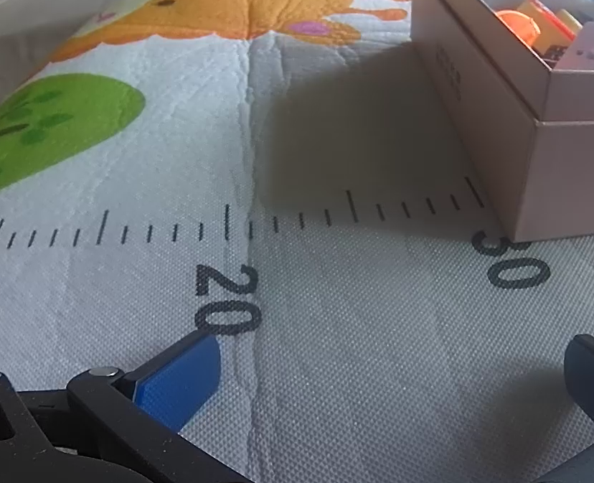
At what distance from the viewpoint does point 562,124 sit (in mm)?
151

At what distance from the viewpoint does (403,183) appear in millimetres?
217

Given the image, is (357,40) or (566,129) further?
(357,40)

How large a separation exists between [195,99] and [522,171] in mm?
184

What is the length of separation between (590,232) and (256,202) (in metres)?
0.133

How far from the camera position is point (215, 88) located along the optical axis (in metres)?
0.293

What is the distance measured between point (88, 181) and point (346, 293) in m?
0.131

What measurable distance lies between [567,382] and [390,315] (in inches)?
2.33

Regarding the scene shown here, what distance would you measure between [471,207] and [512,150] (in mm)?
36

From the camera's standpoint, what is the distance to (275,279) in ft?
0.605

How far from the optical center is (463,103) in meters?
0.223

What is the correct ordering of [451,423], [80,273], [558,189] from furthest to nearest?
[80,273], [558,189], [451,423]

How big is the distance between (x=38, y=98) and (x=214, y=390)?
0.247 metres

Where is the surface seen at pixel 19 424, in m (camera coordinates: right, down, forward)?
(-0.045, 0.029, 0.074)

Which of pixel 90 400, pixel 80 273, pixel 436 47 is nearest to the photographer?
pixel 90 400

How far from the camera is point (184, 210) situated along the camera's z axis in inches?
8.42

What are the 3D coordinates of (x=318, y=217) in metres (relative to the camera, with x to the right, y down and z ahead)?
(0.008, -0.009, 0.206)

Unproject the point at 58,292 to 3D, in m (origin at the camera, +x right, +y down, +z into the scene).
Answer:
(-0.088, 0.019, 0.182)

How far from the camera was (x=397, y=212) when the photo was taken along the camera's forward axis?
20.4 centimetres

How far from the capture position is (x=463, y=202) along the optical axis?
0.204m

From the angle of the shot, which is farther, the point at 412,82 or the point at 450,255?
the point at 412,82

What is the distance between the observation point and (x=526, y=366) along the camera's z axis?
147mm

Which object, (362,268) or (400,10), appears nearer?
(362,268)
